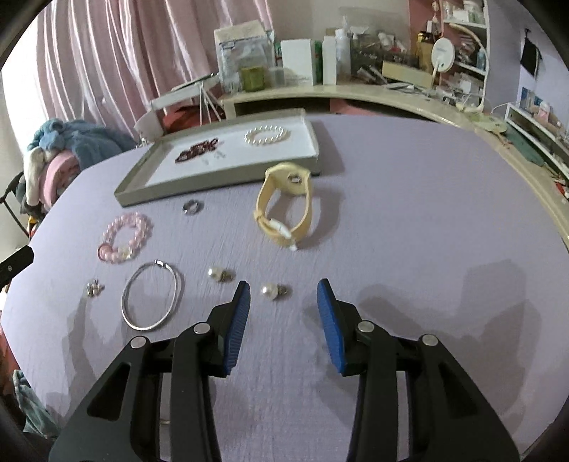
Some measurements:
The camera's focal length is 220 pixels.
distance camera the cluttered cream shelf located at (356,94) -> 22.6 in
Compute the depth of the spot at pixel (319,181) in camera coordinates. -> 9.7 in
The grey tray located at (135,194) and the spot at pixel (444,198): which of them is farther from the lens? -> The grey tray located at (135,194)
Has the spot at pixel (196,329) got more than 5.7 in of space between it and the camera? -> No
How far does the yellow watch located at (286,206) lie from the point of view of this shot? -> 8.8 in
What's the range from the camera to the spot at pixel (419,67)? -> 26.8 in
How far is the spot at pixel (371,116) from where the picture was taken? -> 15.1 in
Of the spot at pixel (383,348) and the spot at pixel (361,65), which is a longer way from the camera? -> The spot at pixel (361,65)
